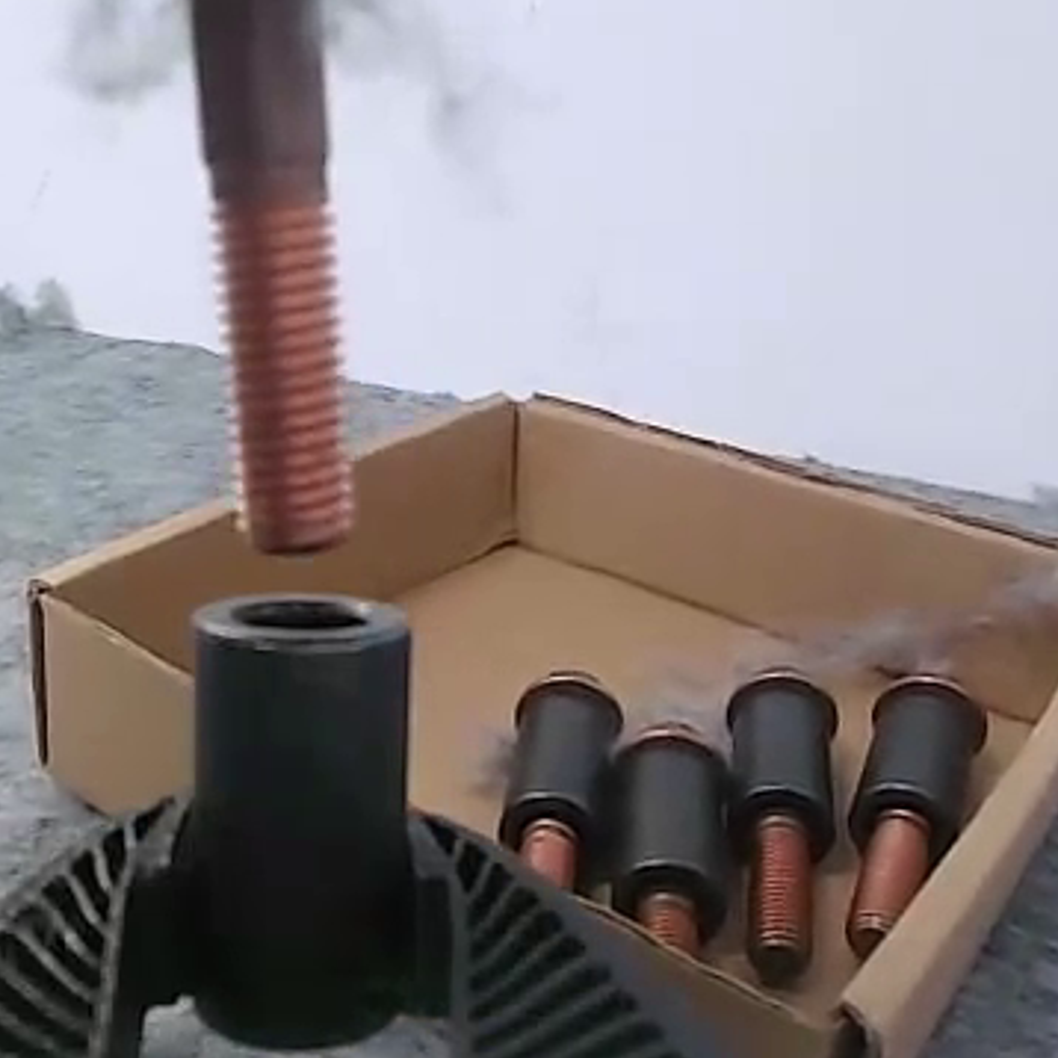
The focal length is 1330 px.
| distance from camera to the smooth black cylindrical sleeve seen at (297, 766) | 108 millimeters |
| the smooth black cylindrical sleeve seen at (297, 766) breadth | 19 millimeters |
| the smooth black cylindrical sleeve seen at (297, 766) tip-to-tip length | 38 millimeters |
